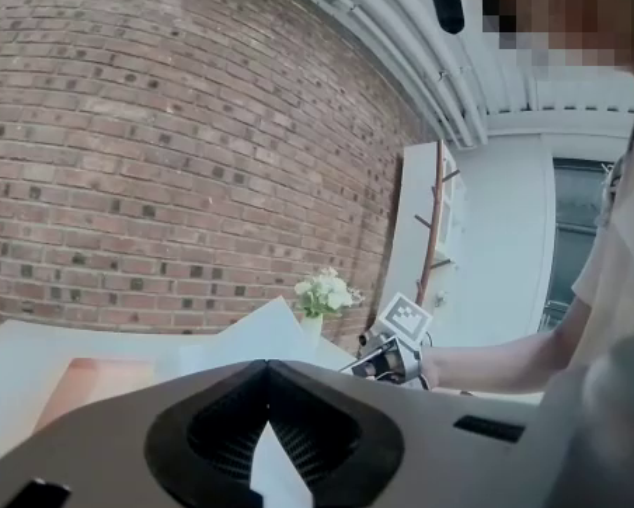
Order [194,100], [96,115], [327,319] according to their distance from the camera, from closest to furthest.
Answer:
[96,115] < [194,100] < [327,319]

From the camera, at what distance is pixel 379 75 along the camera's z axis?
4.089ft

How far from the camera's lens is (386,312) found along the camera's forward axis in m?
0.29

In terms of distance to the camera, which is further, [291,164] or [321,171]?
[321,171]

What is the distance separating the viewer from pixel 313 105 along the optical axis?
0.88m

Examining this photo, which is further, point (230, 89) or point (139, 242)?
point (230, 89)

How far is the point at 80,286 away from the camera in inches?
14.83

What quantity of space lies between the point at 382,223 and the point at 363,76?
3.097 feet

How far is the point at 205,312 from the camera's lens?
0.67 m

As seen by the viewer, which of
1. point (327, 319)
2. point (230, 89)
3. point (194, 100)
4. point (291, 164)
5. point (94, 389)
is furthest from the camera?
point (327, 319)

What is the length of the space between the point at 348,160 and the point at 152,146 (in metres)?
0.91

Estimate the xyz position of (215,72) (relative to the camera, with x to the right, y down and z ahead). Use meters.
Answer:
(-0.328, -0.664, 0.562)

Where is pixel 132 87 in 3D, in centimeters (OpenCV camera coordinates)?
(-53.3, -53.2, 39.2)

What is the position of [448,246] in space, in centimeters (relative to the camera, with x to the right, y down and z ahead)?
(89.2, -5.3, 138.6)

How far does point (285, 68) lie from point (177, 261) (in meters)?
0.93

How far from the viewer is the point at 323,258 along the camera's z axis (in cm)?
104.0

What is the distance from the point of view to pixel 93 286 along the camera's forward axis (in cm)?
40.5

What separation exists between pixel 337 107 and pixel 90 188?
1125mm

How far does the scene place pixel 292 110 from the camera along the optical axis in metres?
0.81

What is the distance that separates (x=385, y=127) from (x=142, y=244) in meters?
1.51

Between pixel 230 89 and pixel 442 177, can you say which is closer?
pixel 230 89

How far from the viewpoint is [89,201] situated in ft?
1.23

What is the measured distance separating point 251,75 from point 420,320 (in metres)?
0.95
